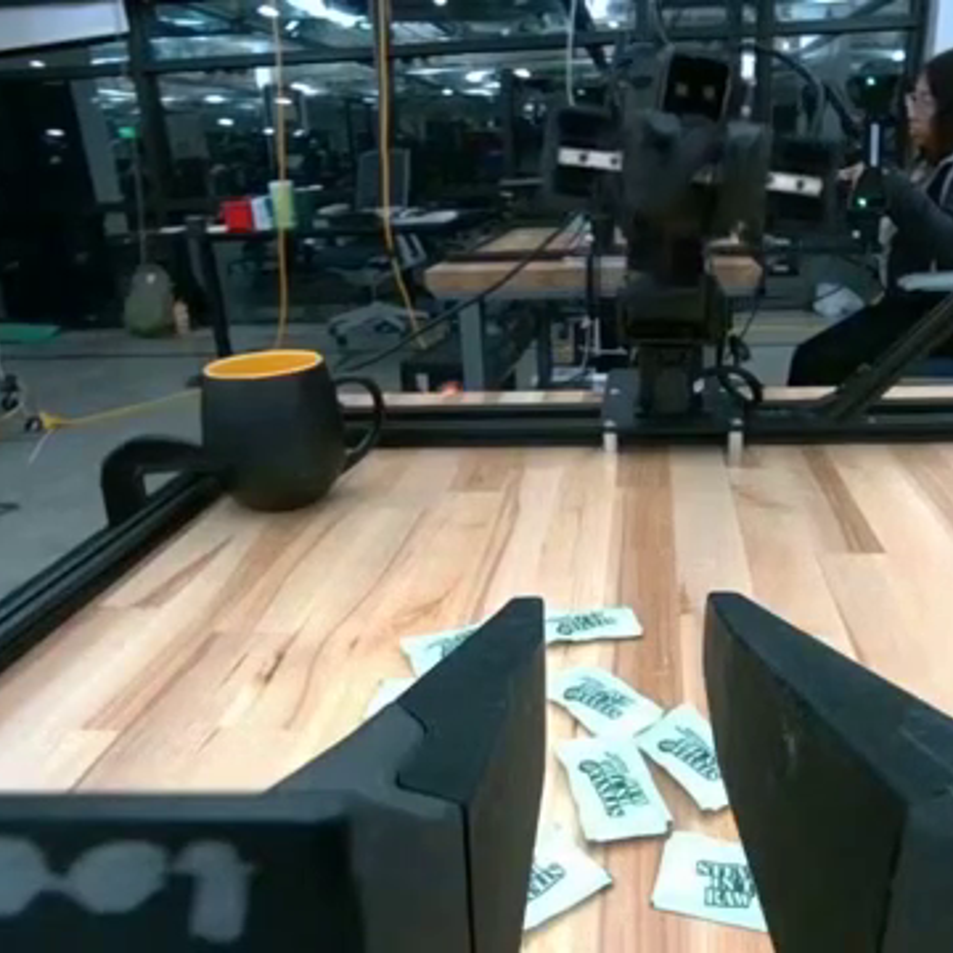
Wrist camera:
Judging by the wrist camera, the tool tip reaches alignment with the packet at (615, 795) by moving down.
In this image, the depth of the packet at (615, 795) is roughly 13.6 inches.
